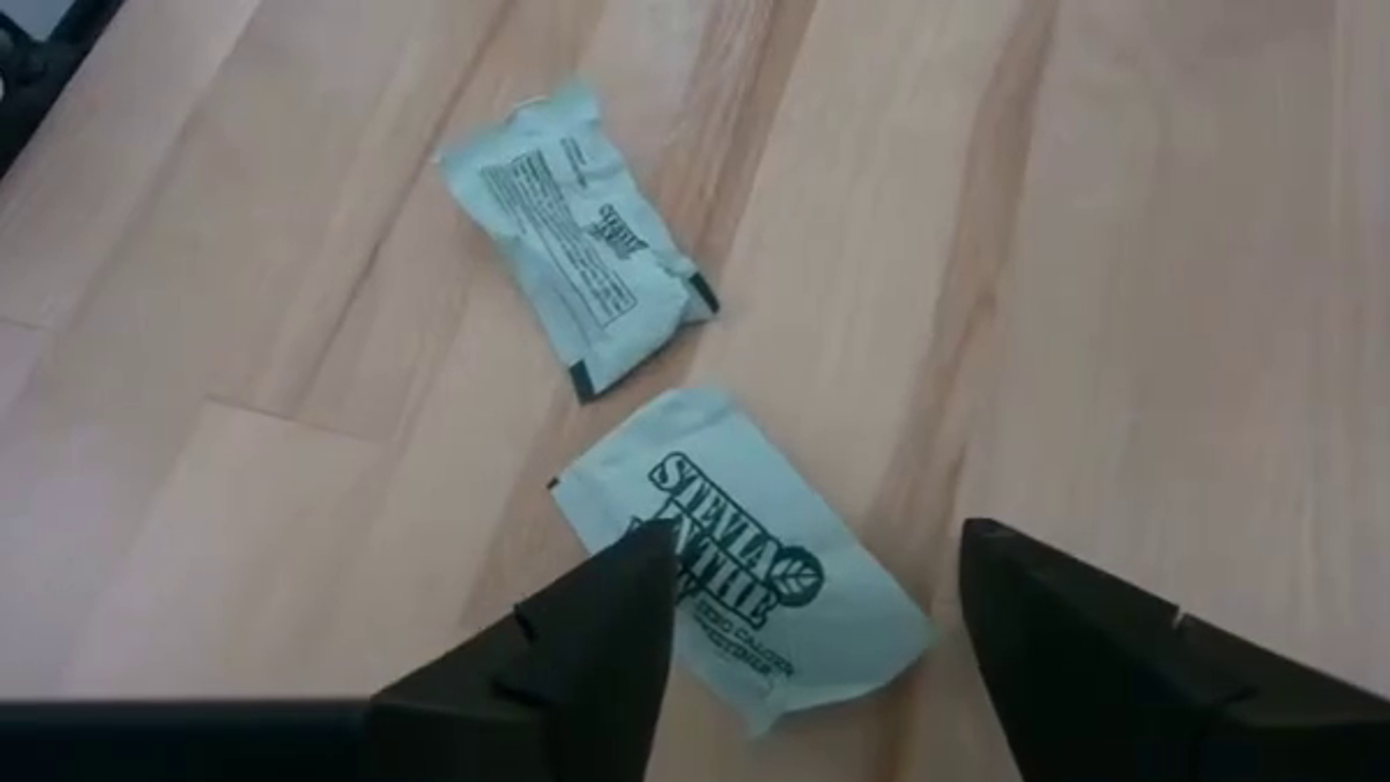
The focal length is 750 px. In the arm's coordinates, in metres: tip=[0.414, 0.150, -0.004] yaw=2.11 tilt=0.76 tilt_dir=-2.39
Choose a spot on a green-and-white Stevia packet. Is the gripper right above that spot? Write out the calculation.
Green-and-white Stevia packet: at (741, 567)
Spot straight below the gripper: (815, 549)
Offset right in the image ≈ -0.012 m
Offset up in the image ≈ -0.002 m
Image right, in the arm's axes = (cos(yaw), sin(yaw)) = (cos(2.11), sin(2.11)) = (-0.513, 0.858)
Image up, in the arm's axes = (-sin(yaw), cos(yaw)) = (-0.858, -0.513)
Move = offset right × image right + offset up × image up = -0.012 × (-0.513, 0.858) + (-0.002) × (-0.858, -0.513) = (0.008, -0.009) m
New position = tip + move = (0.414, 0.150) + (0.008, -0.009) = (0.422, 0.141) m
Distance to move = √(0.008² + (-0.009)²) = 0.012 m
Lined up (within 0.02 m)? 0.012 < 0.02, so yes
